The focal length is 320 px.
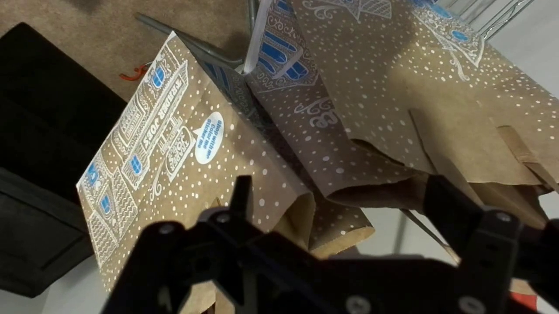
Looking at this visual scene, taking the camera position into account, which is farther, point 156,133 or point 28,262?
point 28,262

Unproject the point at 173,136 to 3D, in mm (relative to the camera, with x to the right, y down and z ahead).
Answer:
(-126, -25, 372)

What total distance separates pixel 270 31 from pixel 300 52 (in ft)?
0.234

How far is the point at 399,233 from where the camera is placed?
659mm

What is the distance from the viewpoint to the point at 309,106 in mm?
324

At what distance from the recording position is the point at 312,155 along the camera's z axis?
26.2cm

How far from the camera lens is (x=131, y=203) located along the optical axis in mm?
408

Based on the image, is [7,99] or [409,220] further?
[7,99]

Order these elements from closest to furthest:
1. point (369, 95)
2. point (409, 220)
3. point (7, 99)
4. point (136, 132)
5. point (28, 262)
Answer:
point (369, 95) → point (136, 132) → point (409, 220) → point (7, 99) → point (28, 262)

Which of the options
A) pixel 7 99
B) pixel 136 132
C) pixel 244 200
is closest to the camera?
pixel 244 200

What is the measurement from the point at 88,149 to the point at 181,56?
0.950 meters

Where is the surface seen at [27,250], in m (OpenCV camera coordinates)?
(-0.856, 0.311, 1.079)

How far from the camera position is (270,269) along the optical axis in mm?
85

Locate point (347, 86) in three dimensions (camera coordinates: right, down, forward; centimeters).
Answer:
(5.3, -5.7, 25.7)

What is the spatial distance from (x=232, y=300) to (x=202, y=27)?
59.67 inches

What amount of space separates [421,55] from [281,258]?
0.341m

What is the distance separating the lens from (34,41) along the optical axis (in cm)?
126.4

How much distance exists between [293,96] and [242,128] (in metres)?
0.098

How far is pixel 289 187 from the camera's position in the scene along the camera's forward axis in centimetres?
22.8

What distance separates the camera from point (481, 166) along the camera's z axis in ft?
0.888

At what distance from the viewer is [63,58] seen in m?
1.356

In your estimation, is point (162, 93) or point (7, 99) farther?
point (7, 99)

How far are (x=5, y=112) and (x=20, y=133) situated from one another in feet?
0.245
